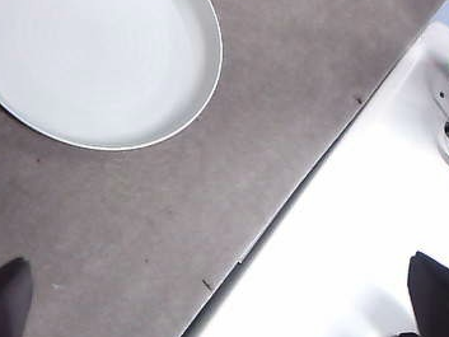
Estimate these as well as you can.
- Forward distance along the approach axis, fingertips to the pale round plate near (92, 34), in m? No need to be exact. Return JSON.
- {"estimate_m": 0.32}
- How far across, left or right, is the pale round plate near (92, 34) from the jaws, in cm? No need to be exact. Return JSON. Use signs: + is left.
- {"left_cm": 10}
